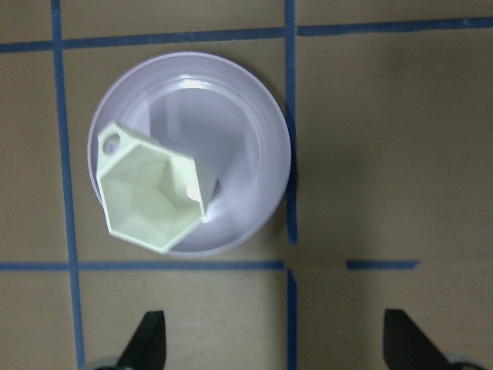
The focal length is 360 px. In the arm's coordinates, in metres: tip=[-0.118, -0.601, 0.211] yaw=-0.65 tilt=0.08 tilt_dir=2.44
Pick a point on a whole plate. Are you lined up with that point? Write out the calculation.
Whole plate: at (196, 102)
Going straight down, the gripper lands at: (276, 220)
Error right in the picture ≈ -0.080 m
Error up in the picture ≈ 0.122 m
Picture right, in the arm's axes = (cos(yaw), sin(yaw)) = (cos(-0.65), sin(-0.65)) = (0.796, -0.605)
Picture up, in the arm's axes = (-sin(yaw), cos(yaw)) = (0.605, 0.796)
Move = error right · picture right + error up · picture up = -0.080 · (0.796, -0.605) + 0.122 · (0.605, 0.796) = (0.010, 0.146) m
New position = tip + move = (-0.118, -0.601) + (0.010, 0.146) = (-0.108, -0.455) m
Length of the move = √(0.010² + 0.146²) = 0.146 m
Lined up (within 0.02 m)? 0.146 ≥ 0.02, so no
